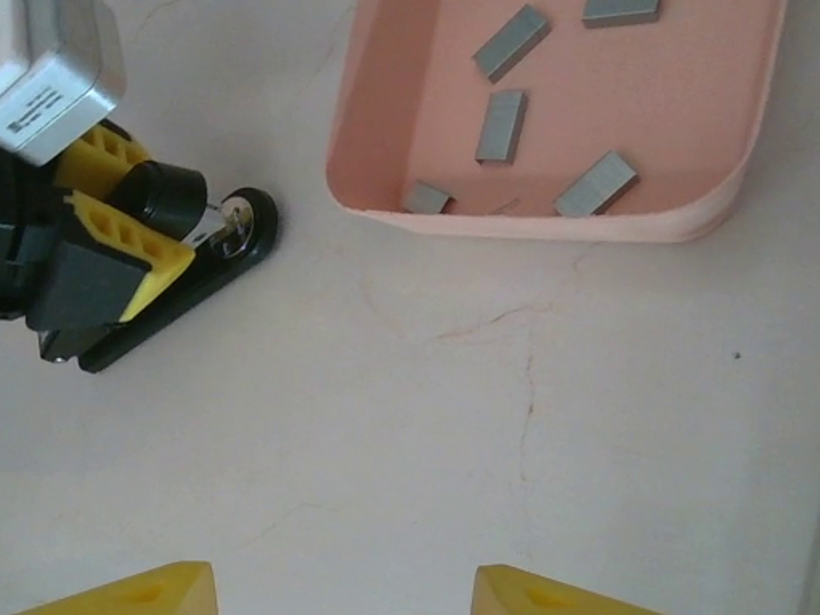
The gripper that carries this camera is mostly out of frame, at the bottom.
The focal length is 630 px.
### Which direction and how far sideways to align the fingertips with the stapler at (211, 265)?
left 6 centimetres

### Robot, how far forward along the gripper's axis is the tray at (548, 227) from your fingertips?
12 centimetres

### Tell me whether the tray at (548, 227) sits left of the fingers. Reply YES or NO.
NO

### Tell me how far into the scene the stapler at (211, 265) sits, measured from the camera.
29 centimetres

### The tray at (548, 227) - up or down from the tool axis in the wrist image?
up

